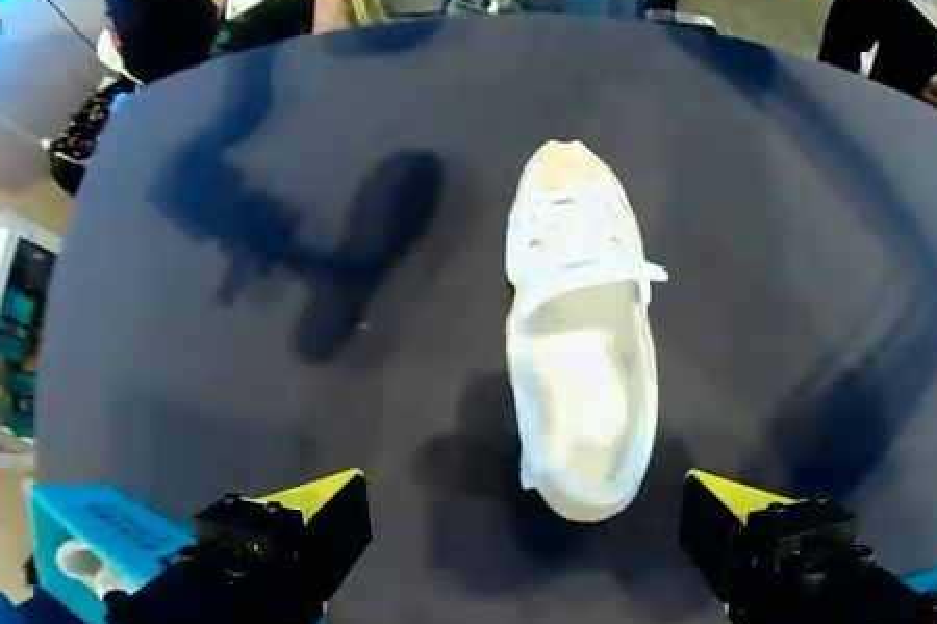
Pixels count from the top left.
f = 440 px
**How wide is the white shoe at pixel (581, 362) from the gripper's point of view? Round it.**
8cm

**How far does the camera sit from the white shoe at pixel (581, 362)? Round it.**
26cm

